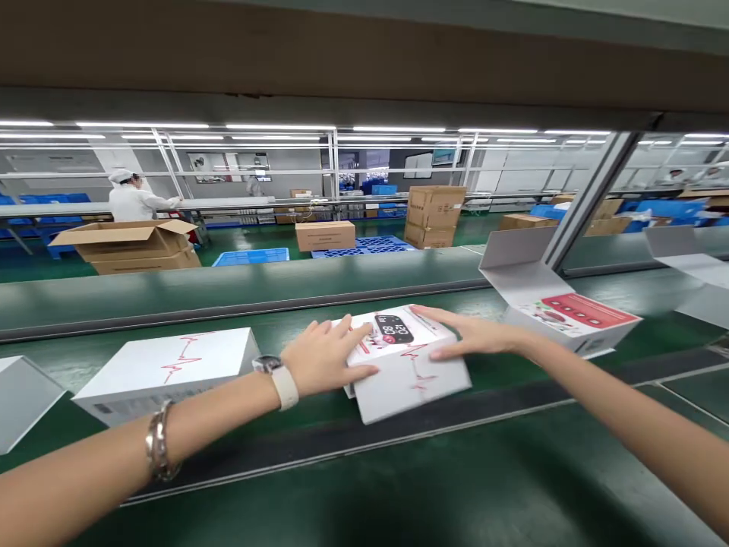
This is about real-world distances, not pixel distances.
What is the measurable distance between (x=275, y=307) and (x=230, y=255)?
1102 mm

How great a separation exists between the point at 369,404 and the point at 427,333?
5.50 inches

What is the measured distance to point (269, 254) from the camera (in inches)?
56.97

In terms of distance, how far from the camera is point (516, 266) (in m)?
0.500

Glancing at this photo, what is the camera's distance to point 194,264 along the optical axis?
2135 millimetres

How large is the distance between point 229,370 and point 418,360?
9.33 inches

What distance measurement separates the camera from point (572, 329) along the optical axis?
375 millimetres

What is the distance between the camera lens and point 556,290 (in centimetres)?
48.2

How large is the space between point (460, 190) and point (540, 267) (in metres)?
2.453

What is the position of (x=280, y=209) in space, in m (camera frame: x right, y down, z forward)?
(-1.450, -1.445, 3.912)

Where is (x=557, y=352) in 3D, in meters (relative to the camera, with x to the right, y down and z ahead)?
(0.206, 0.112, 0.272)

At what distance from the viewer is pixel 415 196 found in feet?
8.685

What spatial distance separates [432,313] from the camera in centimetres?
36.5

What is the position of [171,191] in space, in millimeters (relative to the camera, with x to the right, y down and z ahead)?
(-2864, -1616, 3239)

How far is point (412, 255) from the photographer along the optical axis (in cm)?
297.2

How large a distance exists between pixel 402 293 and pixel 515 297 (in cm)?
28.7

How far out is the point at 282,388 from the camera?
20.4 cm
